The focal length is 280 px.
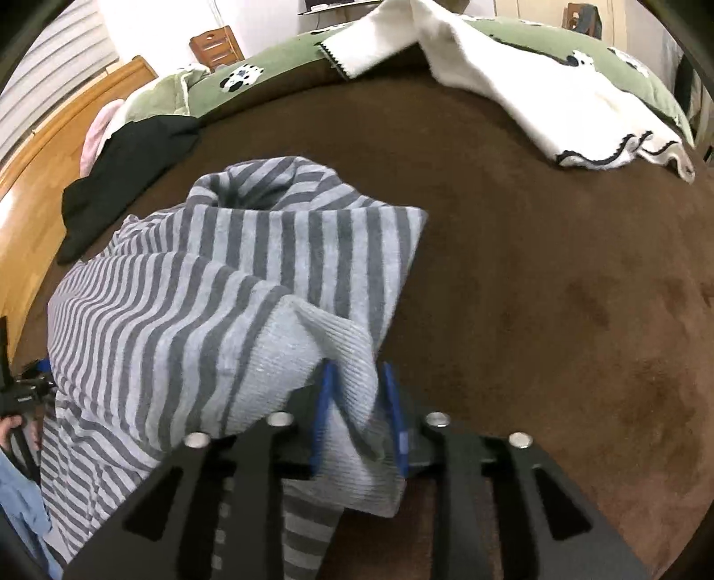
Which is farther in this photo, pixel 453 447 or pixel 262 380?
pixel 262 380

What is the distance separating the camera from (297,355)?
0.116m

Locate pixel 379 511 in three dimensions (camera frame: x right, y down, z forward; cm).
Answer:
(1.0, 8.8, 8.9)

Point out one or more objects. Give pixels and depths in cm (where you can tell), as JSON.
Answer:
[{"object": "ribbed cuff", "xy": [357, 370], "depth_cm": 10.7}, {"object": "white garment", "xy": [536, 89]}]

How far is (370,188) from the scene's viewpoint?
0.757ft

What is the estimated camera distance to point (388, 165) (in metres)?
0.245

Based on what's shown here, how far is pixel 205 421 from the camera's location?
0.351 feet

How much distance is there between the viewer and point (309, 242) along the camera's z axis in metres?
0.168

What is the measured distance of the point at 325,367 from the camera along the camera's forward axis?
10.7cm

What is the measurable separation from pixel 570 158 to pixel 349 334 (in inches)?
10.85

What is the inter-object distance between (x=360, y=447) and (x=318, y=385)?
0.031m

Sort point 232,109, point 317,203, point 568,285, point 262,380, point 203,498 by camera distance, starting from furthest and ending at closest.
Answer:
1. point 232,109
2. point 317,203
3. point 568,285
4. point 262,380
5. point 203,498

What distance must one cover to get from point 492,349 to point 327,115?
0.397 m

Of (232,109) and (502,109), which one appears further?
(232,109)

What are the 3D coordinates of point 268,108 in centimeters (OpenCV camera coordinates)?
(-18.2, -39.8, 45.6)

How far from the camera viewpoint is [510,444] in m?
0.063

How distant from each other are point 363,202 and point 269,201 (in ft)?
0.272

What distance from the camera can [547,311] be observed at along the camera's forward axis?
13.8 centimetres
